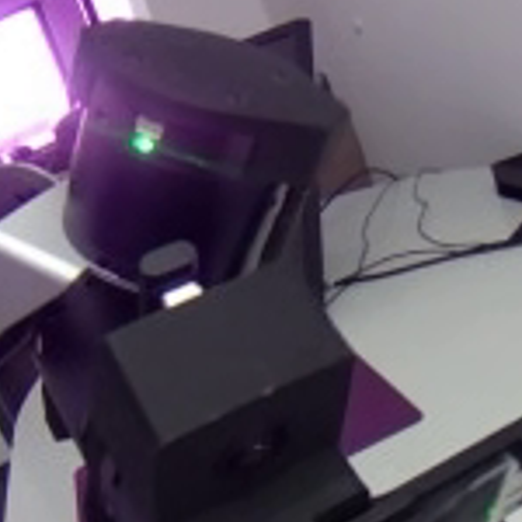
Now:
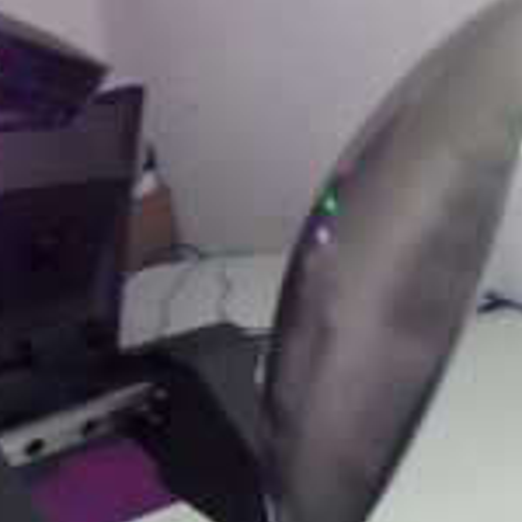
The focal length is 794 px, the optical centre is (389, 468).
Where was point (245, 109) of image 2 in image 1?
[412, 30]
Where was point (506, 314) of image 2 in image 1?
out of view
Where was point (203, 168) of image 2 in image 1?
[378, 91]
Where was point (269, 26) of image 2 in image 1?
out of view
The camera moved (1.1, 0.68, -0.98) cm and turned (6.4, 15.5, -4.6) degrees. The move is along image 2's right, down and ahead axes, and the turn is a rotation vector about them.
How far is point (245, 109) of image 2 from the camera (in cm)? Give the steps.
In image 1: (412, 30)
Lens distortion: too large to triangulate
Estimated depth ≈ 160.9 cm
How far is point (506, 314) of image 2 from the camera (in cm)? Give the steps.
In image 1: out of view, so can't triangulate
Estimated depth ≈ 109.5 cm
